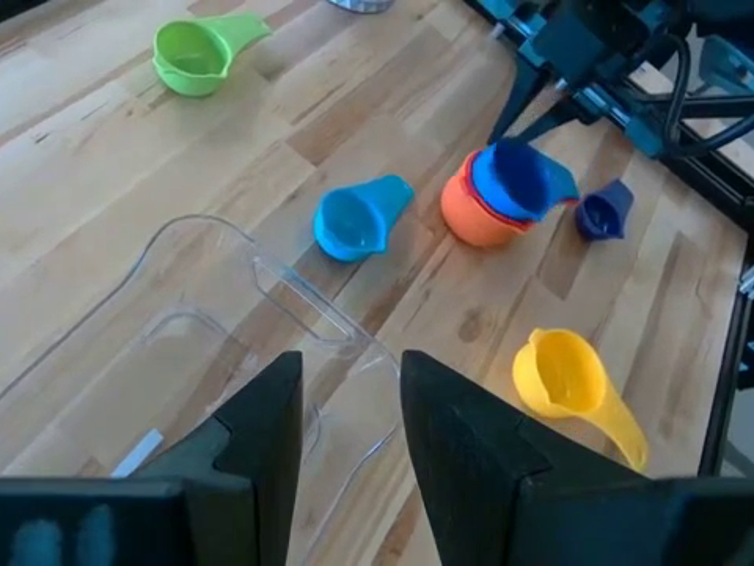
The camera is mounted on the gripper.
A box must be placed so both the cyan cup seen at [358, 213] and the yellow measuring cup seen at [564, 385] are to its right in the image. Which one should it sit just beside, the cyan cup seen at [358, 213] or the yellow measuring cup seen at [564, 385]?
the cyan cup
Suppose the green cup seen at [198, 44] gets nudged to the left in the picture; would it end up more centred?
no
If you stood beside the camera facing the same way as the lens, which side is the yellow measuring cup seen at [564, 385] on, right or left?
right
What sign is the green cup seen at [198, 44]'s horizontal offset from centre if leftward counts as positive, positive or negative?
positive
